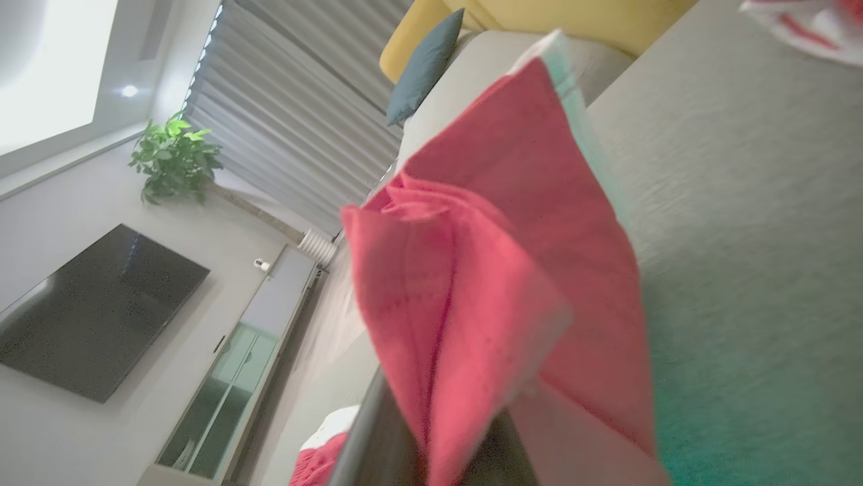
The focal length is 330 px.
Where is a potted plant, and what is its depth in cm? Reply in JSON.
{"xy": [172, 156], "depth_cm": 278.5}
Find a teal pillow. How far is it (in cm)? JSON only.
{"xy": [427, 63], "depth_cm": 144.4}
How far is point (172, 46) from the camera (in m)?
3.037
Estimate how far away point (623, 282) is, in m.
0.130
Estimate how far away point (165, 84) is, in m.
3.222
